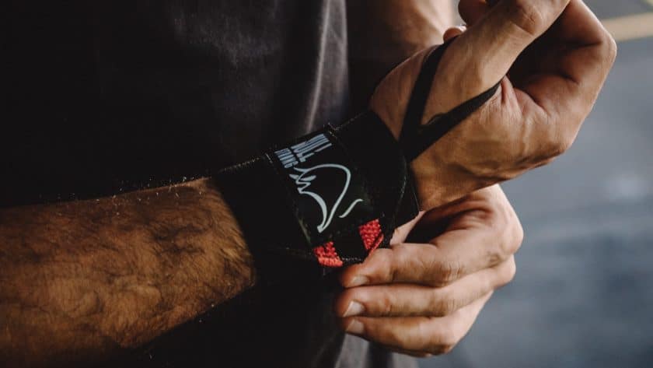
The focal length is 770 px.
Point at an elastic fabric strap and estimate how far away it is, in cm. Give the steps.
Position in the image: (438, 123)
Edges: (406, 160), (455, 39)
Apparent size = sqrt((455 - 406)^2 + (160 - 39)^2) = 131 px
Actual size ≈ 6.9 cm
Distance from the camera = focal length * actual size / apparent size = 770 * 6.9 / 131 = 40.6 cm
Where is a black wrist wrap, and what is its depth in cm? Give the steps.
Position in the image: (339, 182)
Edges: (246, 236), (497, 86)
Apparent size = sqrt((497 - 246)^2 + (236 - 86)^2) = 292 px
Actual size ≈ 15.2 cm
Distance from the camera = focal length * actual size / apparent size = 770 * 15.2 / 292 = 40.1 cm
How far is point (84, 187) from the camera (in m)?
0.414
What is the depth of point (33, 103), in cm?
38.8
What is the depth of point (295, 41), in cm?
47.1
